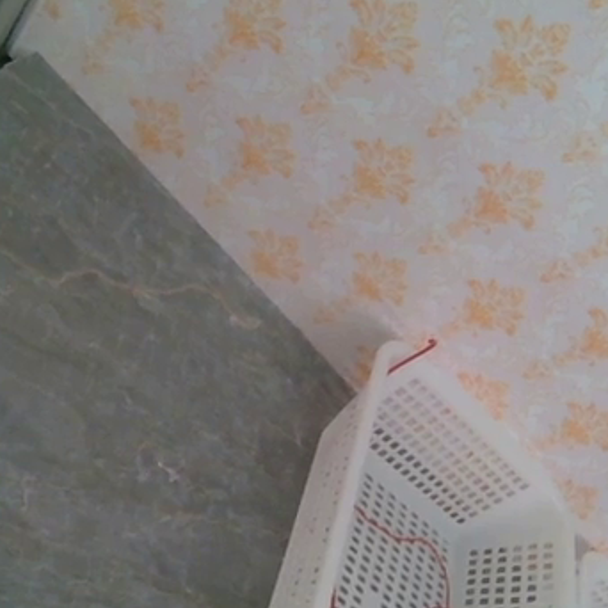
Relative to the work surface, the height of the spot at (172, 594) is 0.0 cm.
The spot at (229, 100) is 10.1 cm above the work surface.
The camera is 40.2 cm above the work surface.
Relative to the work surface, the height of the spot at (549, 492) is 10.0 cm.
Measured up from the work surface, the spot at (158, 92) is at 5.9 cm.
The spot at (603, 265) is 24.4 cm above the work surface.
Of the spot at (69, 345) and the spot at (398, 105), the spot at (398, 105) is higher.
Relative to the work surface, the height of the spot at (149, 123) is 3.2 cm.
